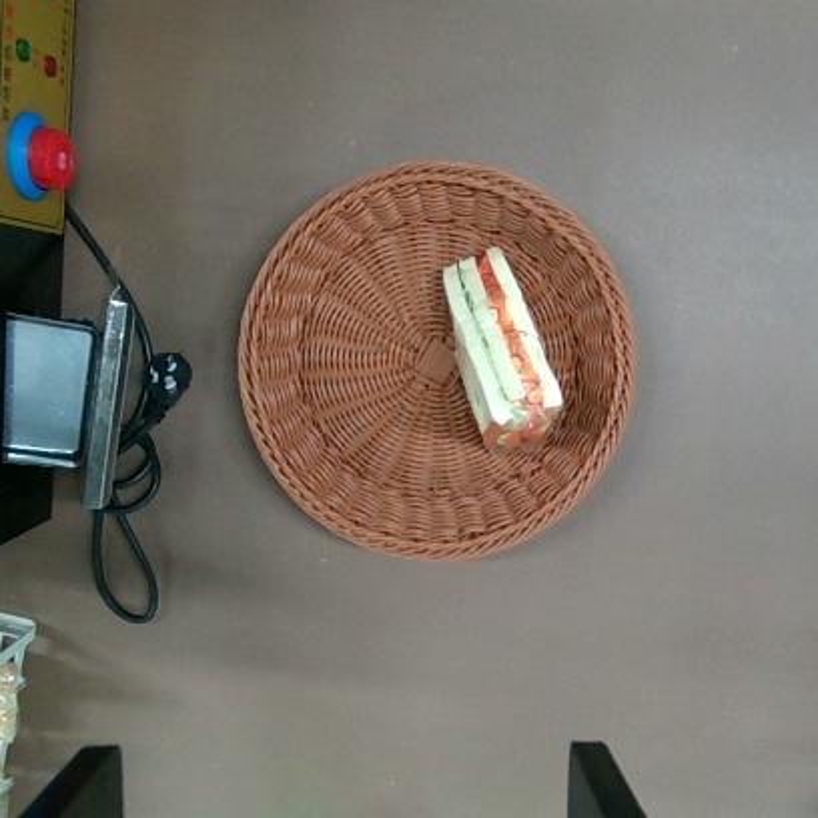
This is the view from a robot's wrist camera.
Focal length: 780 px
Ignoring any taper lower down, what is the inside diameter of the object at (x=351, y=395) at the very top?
27.5cm.
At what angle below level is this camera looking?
83 deg.
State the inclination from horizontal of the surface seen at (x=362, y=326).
6 deg.
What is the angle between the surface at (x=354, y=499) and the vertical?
48 deg.
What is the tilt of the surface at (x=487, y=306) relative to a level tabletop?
43 deg.
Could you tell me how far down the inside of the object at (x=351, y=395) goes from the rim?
4.2cm.
